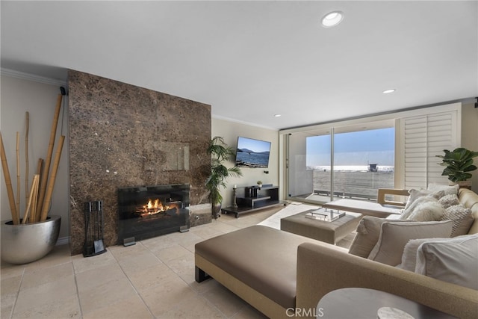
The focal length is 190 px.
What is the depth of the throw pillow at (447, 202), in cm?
187.4
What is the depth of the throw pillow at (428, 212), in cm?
151.5
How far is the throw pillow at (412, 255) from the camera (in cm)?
96.8
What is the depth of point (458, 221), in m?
1.321
